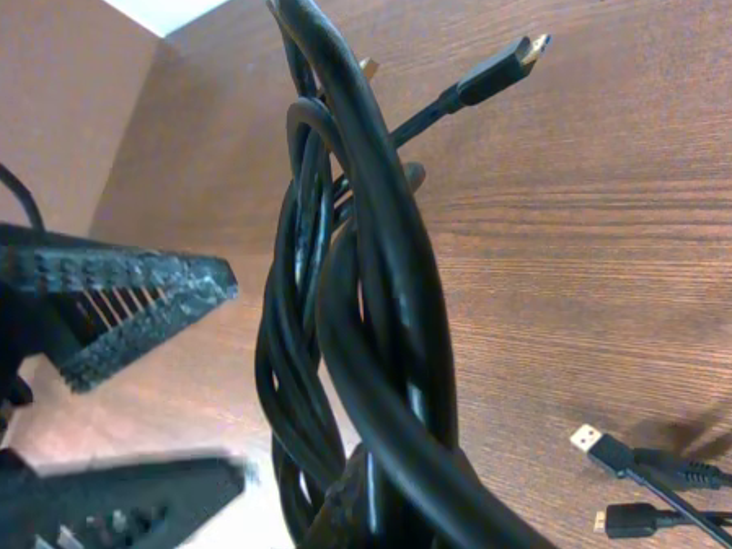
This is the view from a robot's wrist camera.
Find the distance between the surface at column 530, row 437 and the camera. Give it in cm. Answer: 30.2 centimeters
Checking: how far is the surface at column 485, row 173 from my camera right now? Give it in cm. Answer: 39.1 centimeters
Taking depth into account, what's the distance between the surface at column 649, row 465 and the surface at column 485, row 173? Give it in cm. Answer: 23.0 centimeters
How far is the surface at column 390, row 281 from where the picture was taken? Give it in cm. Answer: 7.7 centimeters
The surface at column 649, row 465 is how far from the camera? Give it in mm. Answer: 242 millimeters
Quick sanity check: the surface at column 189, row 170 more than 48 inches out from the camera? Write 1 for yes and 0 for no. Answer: 0
